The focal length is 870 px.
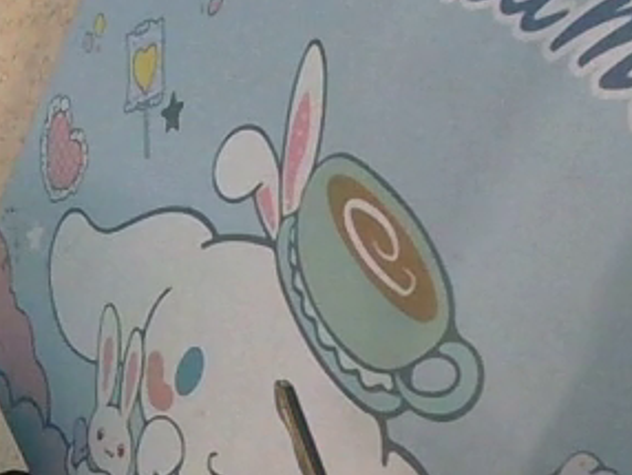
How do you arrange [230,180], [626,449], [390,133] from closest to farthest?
[626,449], [390,133], [230,180]

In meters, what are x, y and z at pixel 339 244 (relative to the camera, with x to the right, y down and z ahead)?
(0.003, 0.001, 0.105)

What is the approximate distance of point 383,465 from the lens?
0.318 ft

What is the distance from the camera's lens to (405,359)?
0.097m

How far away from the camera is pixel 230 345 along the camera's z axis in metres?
0.119

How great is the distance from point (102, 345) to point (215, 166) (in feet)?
0.129

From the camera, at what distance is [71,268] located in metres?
0.153

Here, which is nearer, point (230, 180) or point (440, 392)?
point (440, 392)

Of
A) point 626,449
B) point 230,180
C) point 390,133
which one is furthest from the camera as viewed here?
point 230,180

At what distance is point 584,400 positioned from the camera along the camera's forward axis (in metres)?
0.080

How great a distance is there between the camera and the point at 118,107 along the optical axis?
0.147 metres

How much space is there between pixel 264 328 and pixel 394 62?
3.8cm

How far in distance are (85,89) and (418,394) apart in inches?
3.56

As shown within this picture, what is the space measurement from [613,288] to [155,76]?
8.6cm

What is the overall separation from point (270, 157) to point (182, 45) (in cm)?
3.0

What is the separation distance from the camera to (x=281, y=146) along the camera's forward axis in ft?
0.380

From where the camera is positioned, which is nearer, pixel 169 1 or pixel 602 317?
pixel 602 317

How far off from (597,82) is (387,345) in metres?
0.036

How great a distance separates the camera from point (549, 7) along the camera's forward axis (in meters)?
0.089

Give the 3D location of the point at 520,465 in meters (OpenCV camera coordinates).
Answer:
(0.021, 0.023, 0.084)

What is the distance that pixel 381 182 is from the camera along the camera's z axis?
0.332ft

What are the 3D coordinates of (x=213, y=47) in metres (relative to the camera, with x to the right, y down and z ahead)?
(-0.015, -0.027, 0.131)

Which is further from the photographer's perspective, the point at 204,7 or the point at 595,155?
the point at 204,7
